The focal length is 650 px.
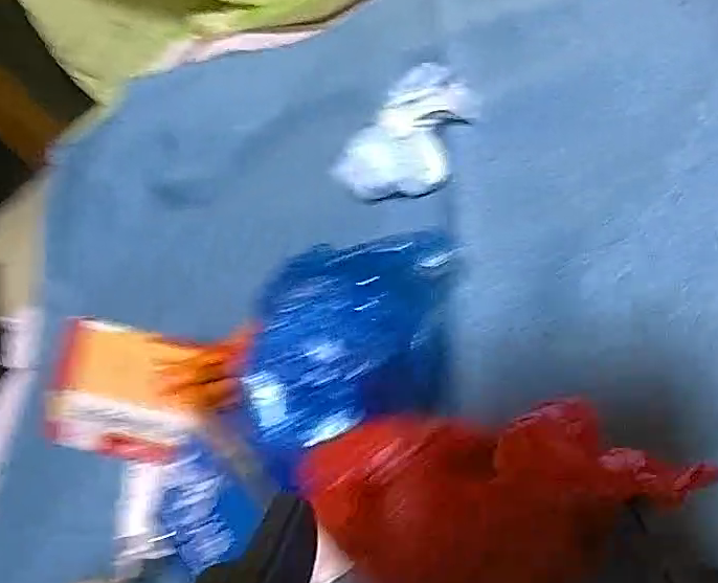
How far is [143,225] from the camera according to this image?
0.587m

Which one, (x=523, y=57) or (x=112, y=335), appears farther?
(x=523, y=57)

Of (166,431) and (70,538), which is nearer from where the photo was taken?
(166,431)

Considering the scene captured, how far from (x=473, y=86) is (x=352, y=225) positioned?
102 millimetres

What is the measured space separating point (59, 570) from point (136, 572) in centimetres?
10.9

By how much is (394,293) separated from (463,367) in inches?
1.60

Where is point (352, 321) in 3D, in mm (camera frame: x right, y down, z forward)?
(-2, 9, 198)

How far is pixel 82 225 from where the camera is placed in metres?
0.631

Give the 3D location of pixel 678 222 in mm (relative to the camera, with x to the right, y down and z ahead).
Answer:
(108, -25, 200)

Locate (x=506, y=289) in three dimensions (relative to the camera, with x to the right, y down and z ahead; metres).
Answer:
(0.054, -0.001, 0.232)

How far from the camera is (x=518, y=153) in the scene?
0.911 feet

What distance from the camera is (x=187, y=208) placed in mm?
537

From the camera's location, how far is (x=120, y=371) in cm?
28.3

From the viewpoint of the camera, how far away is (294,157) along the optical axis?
0.444m

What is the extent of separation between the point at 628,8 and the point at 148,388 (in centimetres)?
30.7

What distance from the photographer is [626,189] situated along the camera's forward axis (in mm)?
224

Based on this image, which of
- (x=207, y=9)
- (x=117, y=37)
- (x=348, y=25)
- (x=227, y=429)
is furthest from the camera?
(x=117, y=37)

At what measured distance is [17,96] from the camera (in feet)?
3.001

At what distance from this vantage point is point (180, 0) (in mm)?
849

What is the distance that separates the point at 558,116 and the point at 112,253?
464 mm

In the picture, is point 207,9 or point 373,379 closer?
point 373,379

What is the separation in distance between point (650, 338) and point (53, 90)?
1081 millimetres

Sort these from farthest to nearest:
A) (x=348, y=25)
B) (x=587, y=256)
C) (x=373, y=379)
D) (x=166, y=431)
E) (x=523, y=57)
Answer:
(x=348, y=25) → (x=523, y=57) → (x=166, y=431) → (x=587, y=256) → (x=373, y=379)
